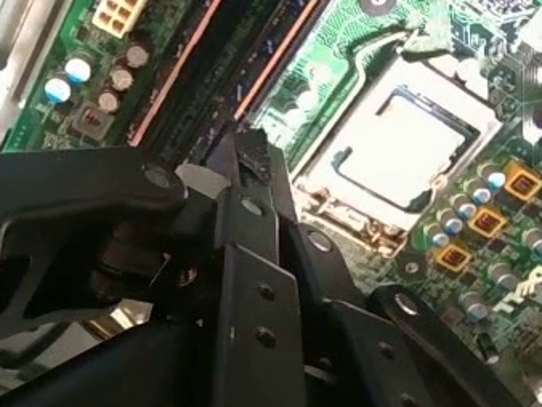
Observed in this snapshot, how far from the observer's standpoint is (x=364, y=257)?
0.247 meters

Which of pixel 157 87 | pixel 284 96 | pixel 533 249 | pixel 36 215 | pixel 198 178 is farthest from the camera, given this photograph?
pixel 533 249

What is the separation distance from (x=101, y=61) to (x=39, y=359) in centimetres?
14.8

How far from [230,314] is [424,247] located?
0.174 m

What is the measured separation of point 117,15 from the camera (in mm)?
184

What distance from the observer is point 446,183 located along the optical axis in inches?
8.96

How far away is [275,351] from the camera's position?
8.2 cm

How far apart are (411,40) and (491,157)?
0.053 m

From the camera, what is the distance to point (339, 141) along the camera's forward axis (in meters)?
0.218

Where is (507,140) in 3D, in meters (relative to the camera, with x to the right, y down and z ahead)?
(0.082, -0.022, 0.226)

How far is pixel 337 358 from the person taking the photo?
0.311 feet

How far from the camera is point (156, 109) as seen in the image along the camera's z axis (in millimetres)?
182

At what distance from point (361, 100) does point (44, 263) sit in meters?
0.141

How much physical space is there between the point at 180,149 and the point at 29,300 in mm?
119

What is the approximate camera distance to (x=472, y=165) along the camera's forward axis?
225 mm

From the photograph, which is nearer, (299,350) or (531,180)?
(299,350)

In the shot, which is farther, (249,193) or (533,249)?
(533,249)

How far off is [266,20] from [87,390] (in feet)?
0.469

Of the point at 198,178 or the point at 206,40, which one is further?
the point at 206,40

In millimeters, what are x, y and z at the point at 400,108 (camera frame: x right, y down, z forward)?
(42, -31, 212)

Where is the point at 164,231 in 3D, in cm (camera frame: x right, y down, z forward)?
(-1.9, 0.5, 11.0)

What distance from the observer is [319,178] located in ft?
0.738

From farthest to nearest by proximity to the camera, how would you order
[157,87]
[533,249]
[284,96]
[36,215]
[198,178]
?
[533,249], [284,96], [157,87], [198,178], [36,215]
